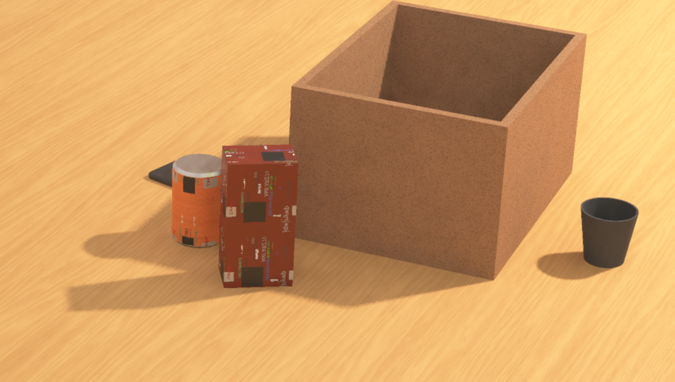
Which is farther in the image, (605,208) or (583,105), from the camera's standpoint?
(583,105)

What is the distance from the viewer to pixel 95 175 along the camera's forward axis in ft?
9.590

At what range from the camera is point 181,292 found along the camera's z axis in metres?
2.602

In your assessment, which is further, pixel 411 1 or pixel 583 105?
pixel 411 1

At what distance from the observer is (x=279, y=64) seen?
132.93 inches

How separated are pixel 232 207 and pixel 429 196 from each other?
272 mm

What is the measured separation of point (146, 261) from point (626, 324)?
24.96 inches

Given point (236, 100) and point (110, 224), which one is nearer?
point (110, 224)

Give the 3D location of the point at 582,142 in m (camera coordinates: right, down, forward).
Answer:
(0.379, -0.075, 3.131)

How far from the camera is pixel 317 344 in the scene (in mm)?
2494

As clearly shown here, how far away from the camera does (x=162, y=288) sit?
2609 millimetres

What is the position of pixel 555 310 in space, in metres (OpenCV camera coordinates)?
(0.281, 0.155, 2.610)

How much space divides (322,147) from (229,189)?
19.0cm

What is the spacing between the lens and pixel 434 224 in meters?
2.681

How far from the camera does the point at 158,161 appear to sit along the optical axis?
2.982 meters

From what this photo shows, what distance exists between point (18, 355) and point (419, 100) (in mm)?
872

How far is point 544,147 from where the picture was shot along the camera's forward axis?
2.816m
